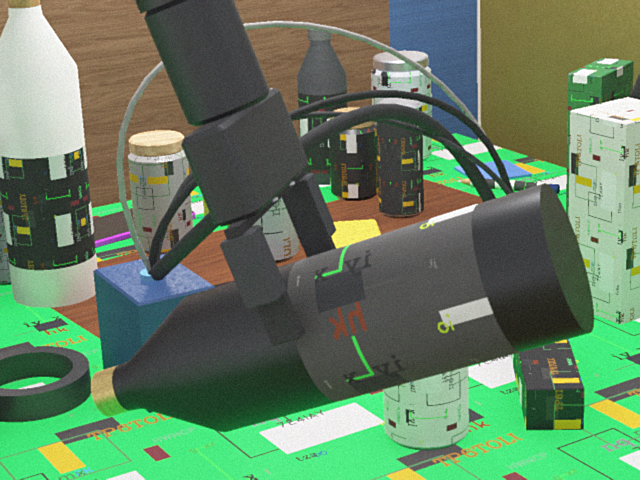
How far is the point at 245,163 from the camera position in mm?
757

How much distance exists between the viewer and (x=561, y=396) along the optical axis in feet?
3.50

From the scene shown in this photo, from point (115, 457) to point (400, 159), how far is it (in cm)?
62.3

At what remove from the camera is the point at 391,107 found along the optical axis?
116.3 centimetres

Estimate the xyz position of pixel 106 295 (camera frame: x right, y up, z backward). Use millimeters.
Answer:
(-182, -47, -1169)

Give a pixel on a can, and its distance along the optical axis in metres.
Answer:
[400,167], 1.575 metres

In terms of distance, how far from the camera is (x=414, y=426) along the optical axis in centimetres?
104.5

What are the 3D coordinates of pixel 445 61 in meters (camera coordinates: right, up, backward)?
(0.265, 0.377, -2.898)

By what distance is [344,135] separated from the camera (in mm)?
1642

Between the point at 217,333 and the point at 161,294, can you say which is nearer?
the point at 217,333

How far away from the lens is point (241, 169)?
2.465ft

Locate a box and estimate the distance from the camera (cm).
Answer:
[608,203], 124.8 cm

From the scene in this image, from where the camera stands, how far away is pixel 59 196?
1345 mm

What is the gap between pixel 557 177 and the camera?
1.73 metres

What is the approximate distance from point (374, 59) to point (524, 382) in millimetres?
800

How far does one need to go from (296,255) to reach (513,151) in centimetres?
55.9

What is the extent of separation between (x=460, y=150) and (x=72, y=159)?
0.38 meters

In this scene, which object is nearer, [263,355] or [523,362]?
[263,355]

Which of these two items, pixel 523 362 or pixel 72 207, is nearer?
pixel 523 362
